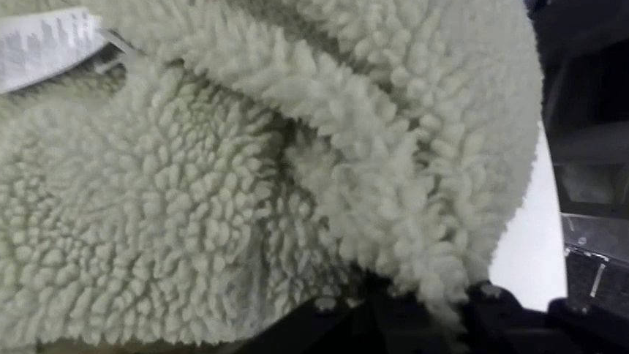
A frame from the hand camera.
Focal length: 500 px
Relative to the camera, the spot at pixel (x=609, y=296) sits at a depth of 46.8 inches.
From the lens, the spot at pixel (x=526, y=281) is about 14.3 inches away.
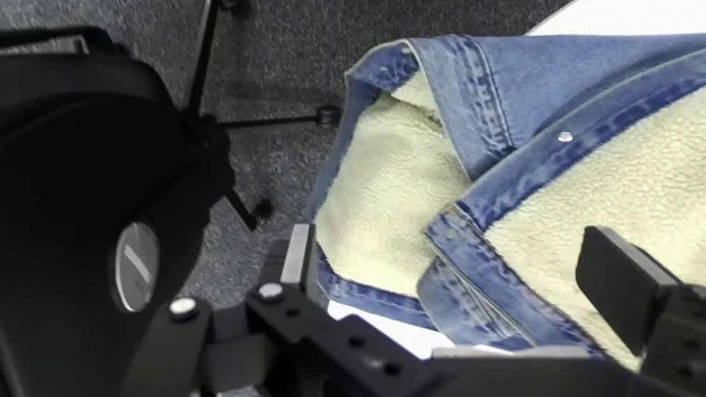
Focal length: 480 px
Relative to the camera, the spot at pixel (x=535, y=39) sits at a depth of 15.8 inches.
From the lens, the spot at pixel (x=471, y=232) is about 18.1 inches away.
